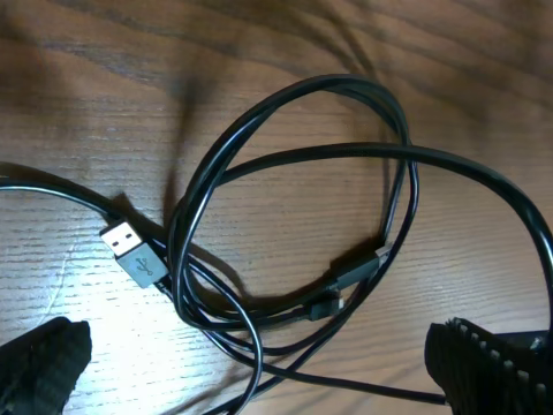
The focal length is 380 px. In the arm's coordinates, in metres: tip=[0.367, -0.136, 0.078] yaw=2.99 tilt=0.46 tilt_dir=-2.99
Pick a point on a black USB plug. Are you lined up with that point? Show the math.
Black USB plug: pixel (136, 257)
Going straight down, the gripper lands at: (195, 250)
Gap right in the image ≈ -0.020 m
Gap up in the image ≈ -0.008 m
Image right, in the arm's axes = (cos(yaw), sin(yaw)) = (cos(2.99), sin(2.99)) = (-0.989, 0.151)
Image up, in the arm's axes = (-sin(yaw), cos(yaw)) = (-0.151, -0.989)
Move = gap right * image right + gap up * image up = -0.020 * (-0.989, 0.151) + (-0.008) * (-0.151, -0.989) = (0.021, 0.005) m
Target = tip + move = (0.367, -0.136) + (0.021, 0.005) = (0.388, -0.131) m
Distance to move = sqrt(0.021^2 + 0.005^2) = 0.022 m
Lined up (within 0.02 m)? 0.022 >= 0.02, so no
